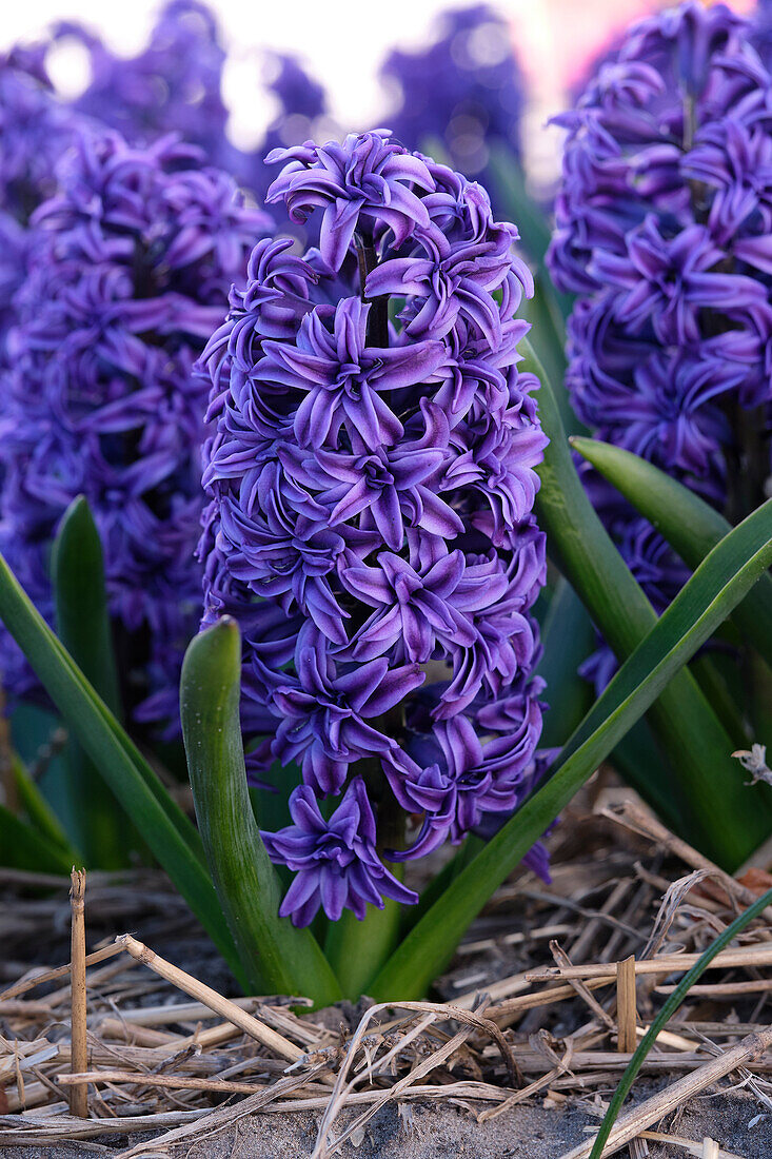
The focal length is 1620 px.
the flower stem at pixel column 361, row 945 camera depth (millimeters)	337
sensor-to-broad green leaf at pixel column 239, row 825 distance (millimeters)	305
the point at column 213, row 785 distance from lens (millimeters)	299
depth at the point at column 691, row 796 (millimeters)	365
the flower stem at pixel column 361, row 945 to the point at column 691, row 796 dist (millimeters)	83
